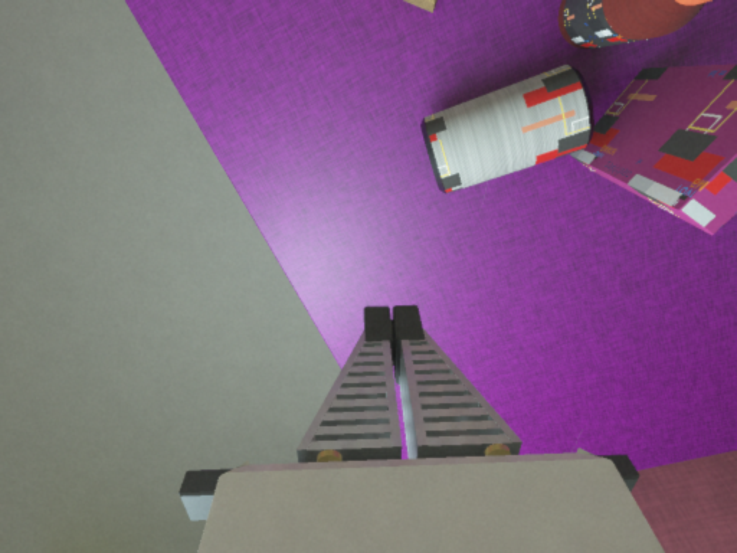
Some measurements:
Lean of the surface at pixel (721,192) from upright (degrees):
90 degrees
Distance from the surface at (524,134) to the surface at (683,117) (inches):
4 inches
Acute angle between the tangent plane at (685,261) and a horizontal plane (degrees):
0 degrees
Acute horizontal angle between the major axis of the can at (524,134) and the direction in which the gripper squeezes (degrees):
19 degrees
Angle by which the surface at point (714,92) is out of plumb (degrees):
0 degrees
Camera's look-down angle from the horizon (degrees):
64 degrees
